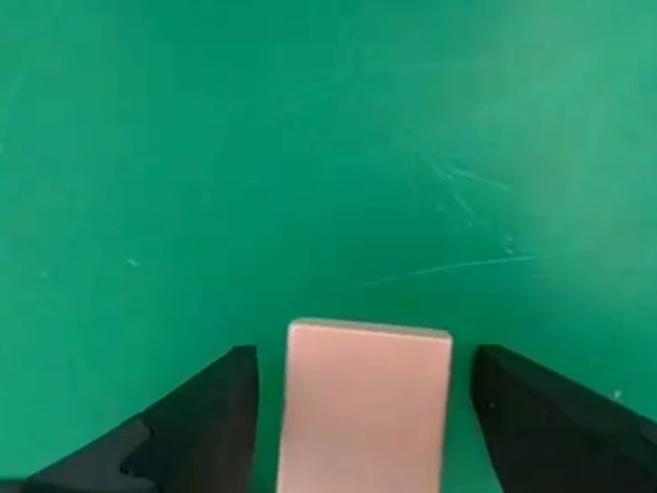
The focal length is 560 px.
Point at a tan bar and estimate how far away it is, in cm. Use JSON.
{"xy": [368, 370], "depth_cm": 9.2}
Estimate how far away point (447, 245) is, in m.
0.105
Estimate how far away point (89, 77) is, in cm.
11.9
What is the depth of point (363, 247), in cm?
10.8
